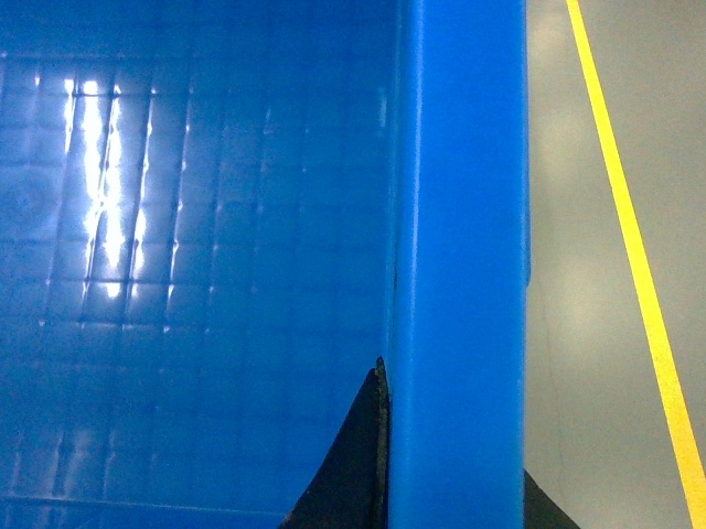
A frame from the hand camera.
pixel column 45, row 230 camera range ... 231 mm.
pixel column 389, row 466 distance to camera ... 64 mm.
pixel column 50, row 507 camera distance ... 211 mm.
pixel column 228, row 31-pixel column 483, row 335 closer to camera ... Pixel column 483, row 335.
